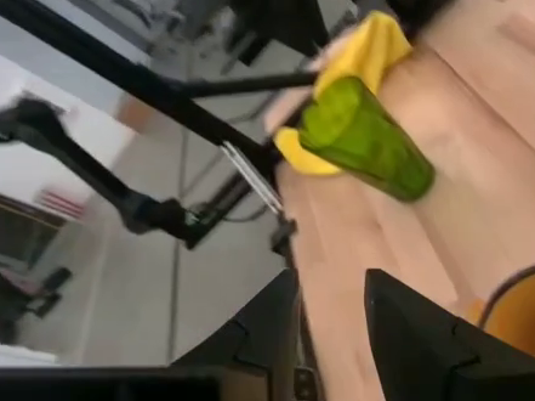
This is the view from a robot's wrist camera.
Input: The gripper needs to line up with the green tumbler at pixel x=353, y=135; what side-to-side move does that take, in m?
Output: 0.040 meters to the right
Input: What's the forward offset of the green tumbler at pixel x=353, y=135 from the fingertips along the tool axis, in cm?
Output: 29.0 centimeters
